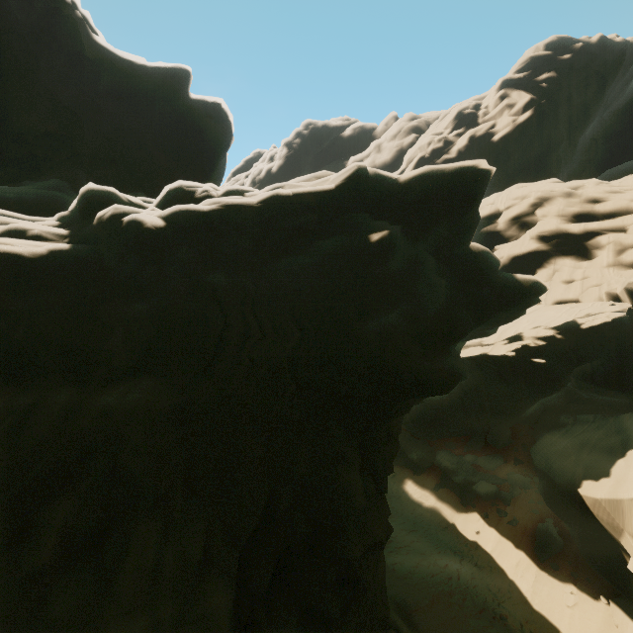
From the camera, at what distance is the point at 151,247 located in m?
8.27

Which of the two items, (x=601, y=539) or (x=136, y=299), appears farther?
(x=601, y=539)

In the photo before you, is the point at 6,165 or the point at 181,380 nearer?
the point at 181,380

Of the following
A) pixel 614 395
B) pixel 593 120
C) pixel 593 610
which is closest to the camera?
pixel 593 610

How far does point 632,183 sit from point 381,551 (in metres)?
37.0

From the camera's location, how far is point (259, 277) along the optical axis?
31.0ft

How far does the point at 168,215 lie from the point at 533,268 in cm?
2971

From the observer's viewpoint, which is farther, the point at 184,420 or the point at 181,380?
the point at 181,380

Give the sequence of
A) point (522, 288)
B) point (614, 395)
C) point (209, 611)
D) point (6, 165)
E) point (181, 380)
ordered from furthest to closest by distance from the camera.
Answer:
point (6, 165), point (614, 395), point (522, 288), point (181, 380), point (209, 611)

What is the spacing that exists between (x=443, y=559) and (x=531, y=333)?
44.8 feet

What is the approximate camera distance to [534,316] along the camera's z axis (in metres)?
22.1

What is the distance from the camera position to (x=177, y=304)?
984 centimetres

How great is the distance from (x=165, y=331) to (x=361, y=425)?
6732 millimetres

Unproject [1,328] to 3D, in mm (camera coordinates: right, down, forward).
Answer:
(-7585, 298, 7621)

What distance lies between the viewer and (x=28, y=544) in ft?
19.3

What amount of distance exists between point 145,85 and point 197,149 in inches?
279

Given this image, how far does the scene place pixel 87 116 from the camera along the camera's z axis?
29469 millimetres

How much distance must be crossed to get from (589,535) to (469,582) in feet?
19.9

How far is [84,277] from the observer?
833 cm

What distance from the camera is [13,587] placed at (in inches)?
216

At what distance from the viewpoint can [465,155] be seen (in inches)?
1871

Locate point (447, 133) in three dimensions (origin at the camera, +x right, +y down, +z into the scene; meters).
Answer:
(21.75, -30.45, 52.53)

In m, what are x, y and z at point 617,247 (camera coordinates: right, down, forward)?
(21.54, -4.92, 22.64)
